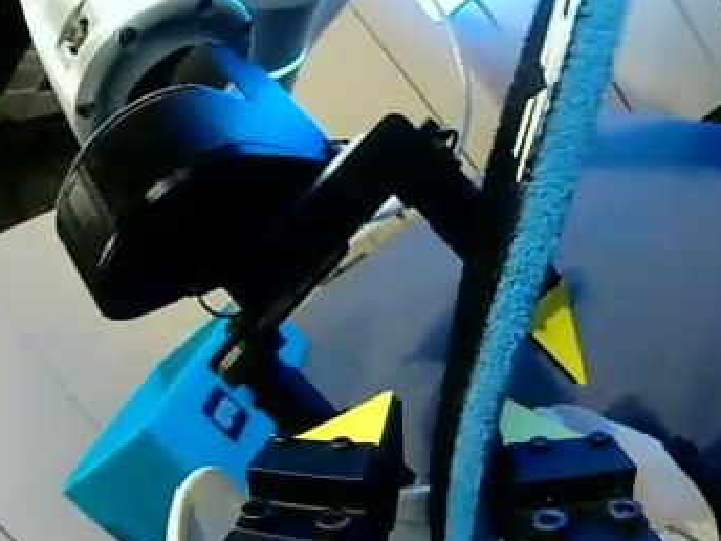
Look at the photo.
Guess how far pixel (x=263, y=311) is from the lens. 17.3 cm.
What depth does the camera see pixel (x=317, y=263) at? Close to 15.8 cm.
Of pixel (x=680, y=330) and pixel (x=428, y=217), which has the smaller depth? Pixel (x=428, y=217) is closer to the camera.
Range to pixel (x=321, y=99)? 211.1 cm or so.
Compute the depth of pixel (x=340, y=388) in camera coordinates. Looks like 51.9 cm.
